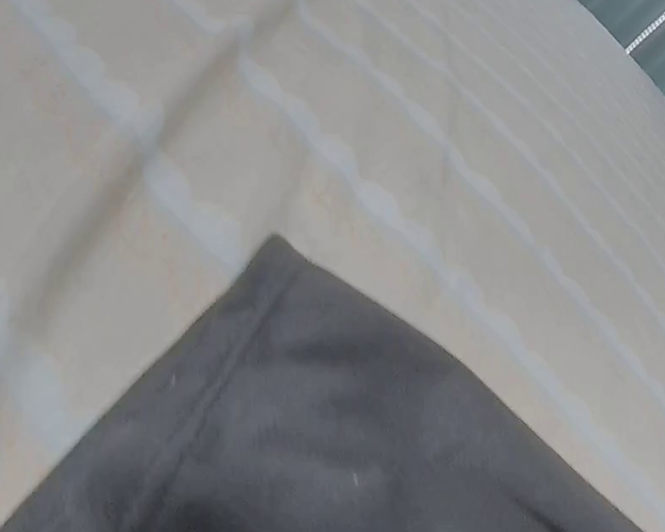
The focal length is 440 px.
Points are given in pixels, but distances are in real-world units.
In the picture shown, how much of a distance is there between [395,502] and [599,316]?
0.190 metres

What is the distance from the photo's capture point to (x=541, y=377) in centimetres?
18.9

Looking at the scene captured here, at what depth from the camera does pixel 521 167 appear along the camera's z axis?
288mm

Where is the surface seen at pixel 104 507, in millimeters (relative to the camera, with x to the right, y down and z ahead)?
(-61, 56, 98)

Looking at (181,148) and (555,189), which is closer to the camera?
(181,148)

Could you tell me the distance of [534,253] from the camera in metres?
0.240

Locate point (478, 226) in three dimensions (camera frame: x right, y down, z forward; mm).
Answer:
(76, -23, 230)

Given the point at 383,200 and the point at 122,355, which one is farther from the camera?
the point at 383,200

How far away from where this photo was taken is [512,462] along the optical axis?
0.455 ft

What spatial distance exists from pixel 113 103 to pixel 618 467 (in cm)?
28.7

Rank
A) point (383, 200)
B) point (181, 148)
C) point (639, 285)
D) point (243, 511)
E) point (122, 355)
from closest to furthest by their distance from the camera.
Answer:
point (243, 511) → point (122, 355) → point (181, 148) → point (383, 200) → point (639, 285)

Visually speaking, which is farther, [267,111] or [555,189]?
[555,189]

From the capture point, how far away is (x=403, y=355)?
0.472ft

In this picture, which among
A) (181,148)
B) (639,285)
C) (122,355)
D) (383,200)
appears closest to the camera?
(122,355)

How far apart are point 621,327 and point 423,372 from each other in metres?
0.181

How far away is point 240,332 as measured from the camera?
12.9 cm

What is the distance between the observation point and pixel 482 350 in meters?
0.183

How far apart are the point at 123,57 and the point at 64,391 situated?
15.2cm

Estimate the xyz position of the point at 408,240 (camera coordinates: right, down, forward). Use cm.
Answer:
(3.4, -1.2, 20.3)

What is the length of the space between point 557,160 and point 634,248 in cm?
9.7

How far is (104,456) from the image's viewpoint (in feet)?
0.350

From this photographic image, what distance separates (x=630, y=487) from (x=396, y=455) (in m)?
0.146

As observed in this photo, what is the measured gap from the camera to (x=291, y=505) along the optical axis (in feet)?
0.365
